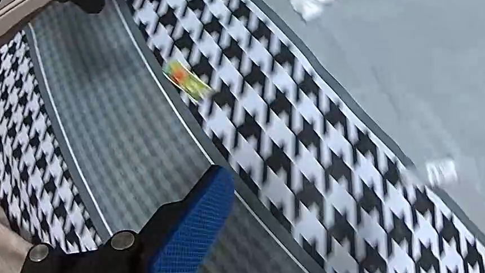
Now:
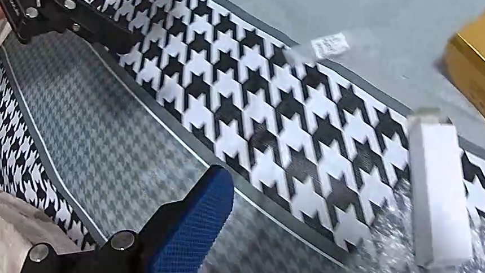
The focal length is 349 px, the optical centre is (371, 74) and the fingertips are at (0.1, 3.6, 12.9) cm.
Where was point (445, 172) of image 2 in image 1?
out of view
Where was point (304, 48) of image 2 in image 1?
[418, 170]
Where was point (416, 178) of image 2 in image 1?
out of view
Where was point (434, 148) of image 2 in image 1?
out of view
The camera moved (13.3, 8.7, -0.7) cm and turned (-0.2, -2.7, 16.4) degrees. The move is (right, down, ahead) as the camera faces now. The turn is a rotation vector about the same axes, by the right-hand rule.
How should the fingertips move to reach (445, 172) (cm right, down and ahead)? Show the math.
Same point in image 1: out of view, so can't triangulate
Depth ~ 23.4 cm
Right of the camera ~ 5.2 cm
Down from the camera ~ 6.9 cm
From the fingertips = (right, down, depth) - fingertips = (5.2, 6.9, 23.4) - (0.1, 3.6, 12.9) = (5.1, 3.3, 10.5) cm
If I closed now, would that point be between the fingertips? no
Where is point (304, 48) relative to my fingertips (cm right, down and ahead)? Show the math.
Same point in image 1: (418, 170)
Lens distortion: small
With the camera's turn undone = (418, 170) rotated by (0.2, 2.7, -16.4) degrees = (460, 150)
Shift in x = 460 - 304 = 156 px
Pixels from centre = 460 - 371 = 89 px
Depth = (focal length * move right - pixels from centre * move ahead) / shift = (349 * 13.3 - 89 * (-0.7)) / 156 = (4641.7 - (-62.3)) / 156 = 4704 / 156 = 30.2 cm
Right of the camera = (x - centre x) * depth / focal length = (304 - 371) * 30.2 / 349 = -5.8 cm
Down from the camera = (y - centre y) * depth / focal length = (48 - 74) * 30.2 / 349 = -2.2 cm
From the fingertips = (right, down, depth) - fingertips = (-5.8, -2.2, 30.2) - (0.1, 3.6, 12.9) = (-5.9, -5.8, 17.3) cm
If I closed now, would that point be between the fingertips? no
